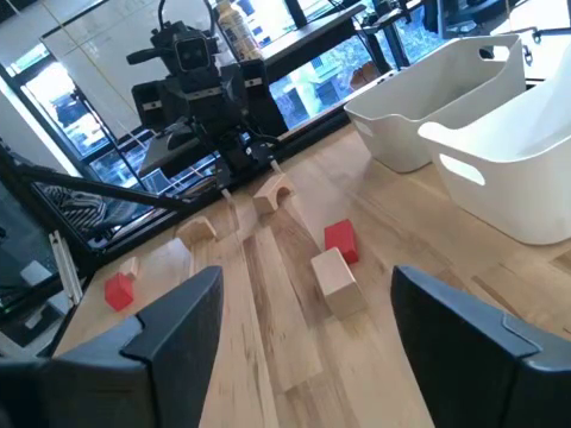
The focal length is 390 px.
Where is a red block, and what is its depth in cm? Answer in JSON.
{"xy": [340, 232], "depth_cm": 41.6}
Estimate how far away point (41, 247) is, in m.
0.824
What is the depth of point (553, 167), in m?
0.246
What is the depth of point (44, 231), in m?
0.720
